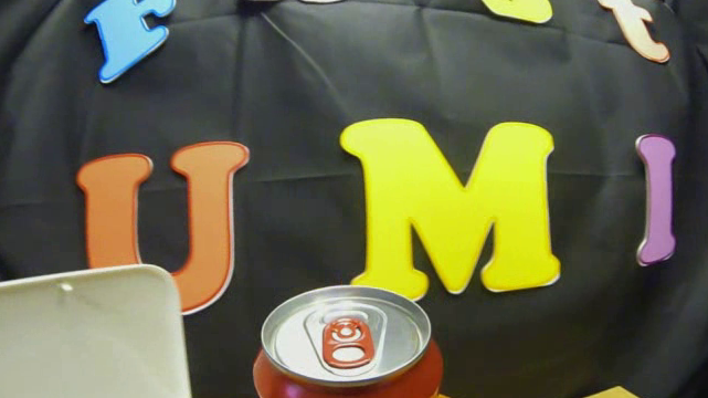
What's the range from the camera to the spot at x=341, y=170?
Answer:
0.506 m
For the spot at x=265, y=282 and the spot at x=158, y=27, whose distance to the camera is larger?
Answer:
The spot at x=158, y=27
The spot at x=430, y=219 is how far from the camera?
Answer:
0.496 m
Estimate depth: the spot at x=107, y=76.
Answer:
0.538 m
Give me the depth of the spot at x=527, y=110.
Answer:
0.537 m
